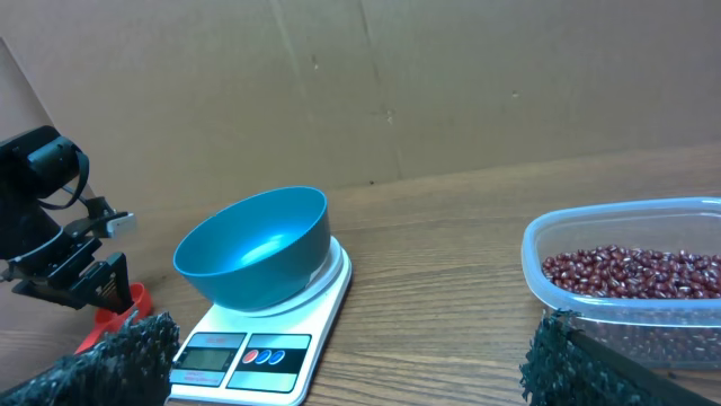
With the gripper at the image centre, which of its sides is less likely to bump the white scale at column 246, row 359, left or right?
Right

Turning the camera which way, left or right, would fail to move the white scale at column 246, row 359 toward the centre of the frame?
Right

